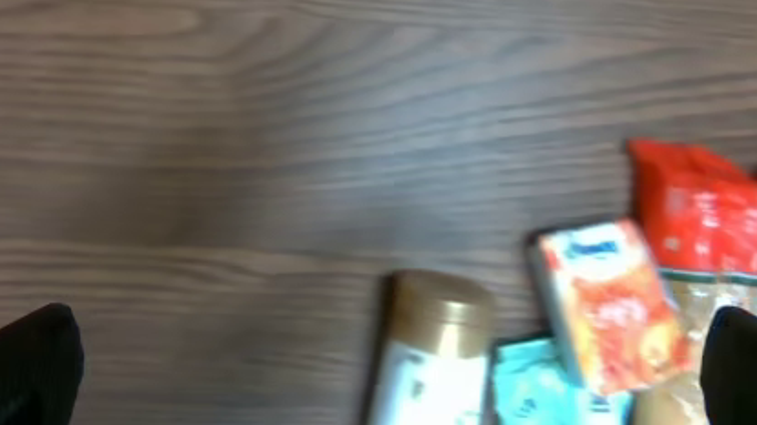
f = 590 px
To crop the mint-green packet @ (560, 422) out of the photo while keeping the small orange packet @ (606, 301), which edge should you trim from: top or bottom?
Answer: bottom
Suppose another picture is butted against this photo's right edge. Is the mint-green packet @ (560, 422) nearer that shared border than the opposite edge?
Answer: yes
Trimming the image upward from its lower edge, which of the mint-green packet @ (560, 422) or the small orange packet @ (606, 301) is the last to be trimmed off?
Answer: the small orange packet
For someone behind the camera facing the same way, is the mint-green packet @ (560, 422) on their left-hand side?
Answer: no
